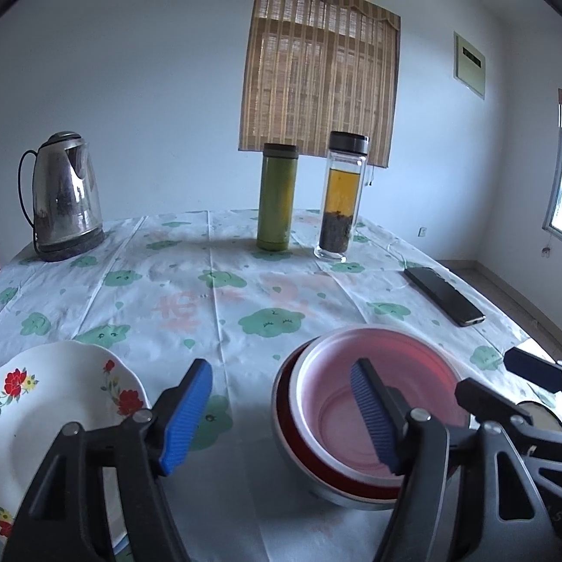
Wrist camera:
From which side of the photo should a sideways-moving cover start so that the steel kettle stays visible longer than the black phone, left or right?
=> right
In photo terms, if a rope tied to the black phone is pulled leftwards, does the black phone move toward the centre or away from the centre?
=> toward the centre
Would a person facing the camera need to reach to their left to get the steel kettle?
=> no
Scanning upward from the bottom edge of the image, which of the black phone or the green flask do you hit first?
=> the black phone
